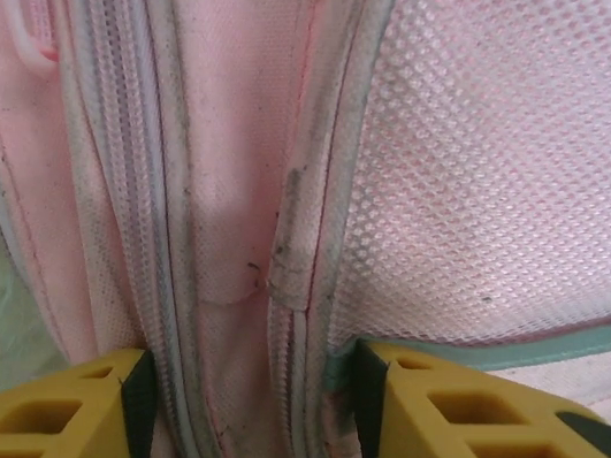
Q: How close are the fingertips to the bag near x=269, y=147, distance-wise? Roughly is fine.
A: 0.05 m
